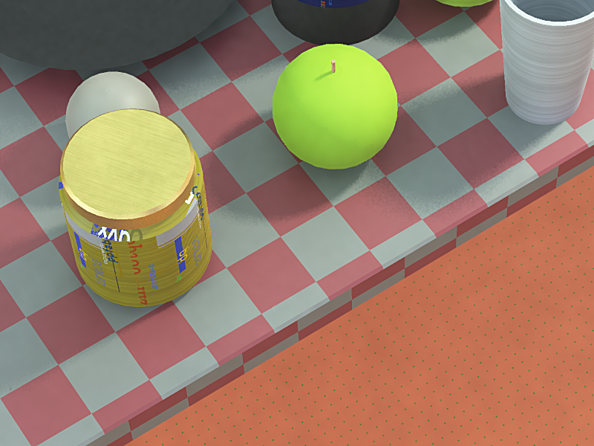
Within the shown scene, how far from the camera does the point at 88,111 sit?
1.201m

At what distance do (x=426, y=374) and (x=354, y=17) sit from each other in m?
0.704

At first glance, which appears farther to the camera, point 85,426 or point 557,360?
point 557,360

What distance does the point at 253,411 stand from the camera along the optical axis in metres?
1.891

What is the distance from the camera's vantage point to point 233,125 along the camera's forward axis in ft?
4.131

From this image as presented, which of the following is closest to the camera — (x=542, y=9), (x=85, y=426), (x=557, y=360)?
(x=85, y=426)

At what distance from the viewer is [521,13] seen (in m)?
1.155

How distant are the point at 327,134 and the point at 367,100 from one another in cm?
3.2

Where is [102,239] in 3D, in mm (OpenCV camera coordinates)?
(-112, 10, 1121)

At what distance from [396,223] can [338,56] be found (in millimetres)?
111

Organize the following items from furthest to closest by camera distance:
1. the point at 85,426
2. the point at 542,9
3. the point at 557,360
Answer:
the point at 557,360 > the point at 542,9 > the point at 85,426

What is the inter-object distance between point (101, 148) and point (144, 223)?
55mm

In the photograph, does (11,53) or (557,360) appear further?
(557,360)

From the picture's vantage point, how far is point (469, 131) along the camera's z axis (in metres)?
1.249

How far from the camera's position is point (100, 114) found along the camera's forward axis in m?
1.145

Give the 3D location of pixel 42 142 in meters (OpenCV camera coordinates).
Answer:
(-0.165, -0.052, 1.257)

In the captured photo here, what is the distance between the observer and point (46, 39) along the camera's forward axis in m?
1.292

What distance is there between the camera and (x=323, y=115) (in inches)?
46.53

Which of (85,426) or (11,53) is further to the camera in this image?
(11,53)

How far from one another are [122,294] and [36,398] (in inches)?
3.17

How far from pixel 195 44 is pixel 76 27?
82mm

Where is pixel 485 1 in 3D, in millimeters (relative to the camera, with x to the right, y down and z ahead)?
(125, -146, 1283)

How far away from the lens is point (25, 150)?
4.115ft
